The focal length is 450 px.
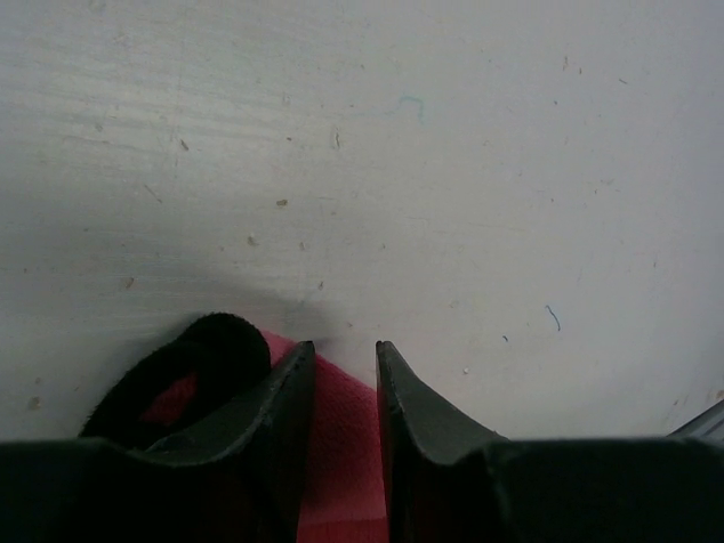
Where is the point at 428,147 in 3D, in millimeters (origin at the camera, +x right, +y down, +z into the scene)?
(26, -49, 175)

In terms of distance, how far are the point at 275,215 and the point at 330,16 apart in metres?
0.07

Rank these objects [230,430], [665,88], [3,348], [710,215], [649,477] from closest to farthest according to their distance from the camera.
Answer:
[649,477], [230,430], [3,348], [665,88], [710,215]

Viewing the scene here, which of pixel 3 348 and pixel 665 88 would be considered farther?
pixel 665 88

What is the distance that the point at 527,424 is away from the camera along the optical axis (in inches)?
9.86

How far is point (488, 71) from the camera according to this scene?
0.616 ft

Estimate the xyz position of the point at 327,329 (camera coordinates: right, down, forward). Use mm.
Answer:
(-12, 21, 159)

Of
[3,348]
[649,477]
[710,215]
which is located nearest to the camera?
[649,477]

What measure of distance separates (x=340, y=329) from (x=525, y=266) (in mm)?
114

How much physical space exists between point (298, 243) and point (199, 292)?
35mm

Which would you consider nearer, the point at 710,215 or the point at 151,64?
the point at 151,64

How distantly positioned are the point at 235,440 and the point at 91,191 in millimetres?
77

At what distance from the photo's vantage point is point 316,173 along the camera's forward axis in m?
0.15

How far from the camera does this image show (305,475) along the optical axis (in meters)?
0.14

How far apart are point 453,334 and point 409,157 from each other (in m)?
0.08

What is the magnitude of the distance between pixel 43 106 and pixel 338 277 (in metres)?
0.10

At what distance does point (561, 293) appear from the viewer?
25.1cm

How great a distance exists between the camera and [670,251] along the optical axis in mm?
339

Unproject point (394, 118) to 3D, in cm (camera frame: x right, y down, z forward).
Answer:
(1.2, -5.6, 16.3)

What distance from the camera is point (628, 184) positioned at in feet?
0.92

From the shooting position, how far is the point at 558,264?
244 millimetres

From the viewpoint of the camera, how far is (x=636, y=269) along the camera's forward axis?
0.31m
